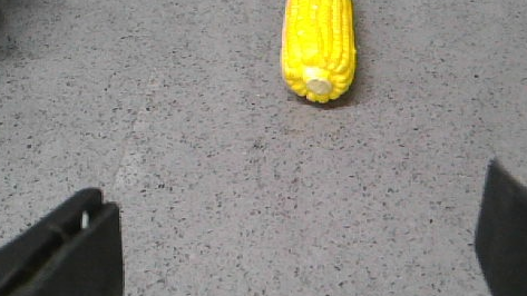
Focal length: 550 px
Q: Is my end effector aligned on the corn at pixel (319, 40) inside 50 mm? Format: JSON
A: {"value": true}
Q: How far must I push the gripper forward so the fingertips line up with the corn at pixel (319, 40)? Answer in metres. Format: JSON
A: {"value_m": 0.245}
